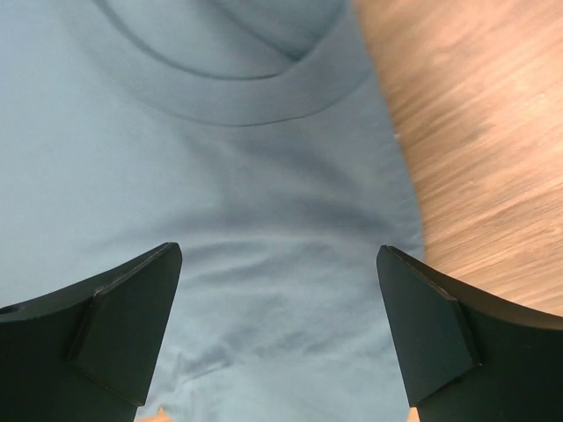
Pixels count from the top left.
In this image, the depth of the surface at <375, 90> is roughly 0.145 metres.
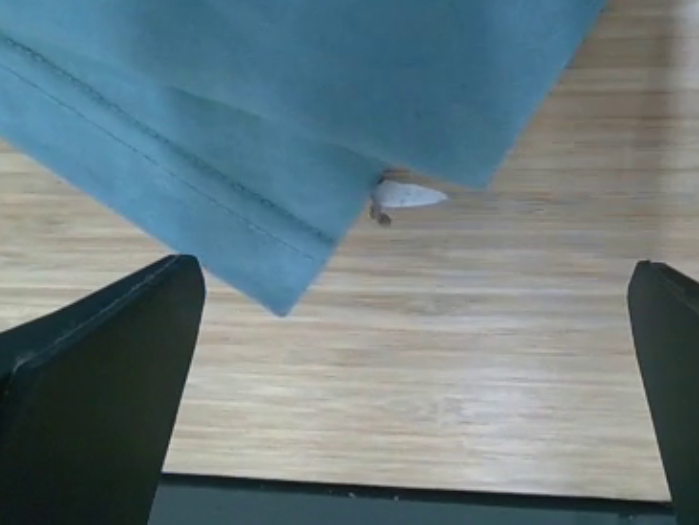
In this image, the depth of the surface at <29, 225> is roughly 0.196 metres.
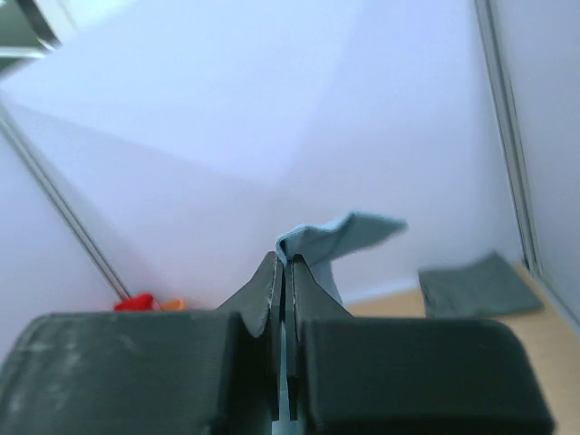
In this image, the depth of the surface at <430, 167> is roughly 0.861 metres.
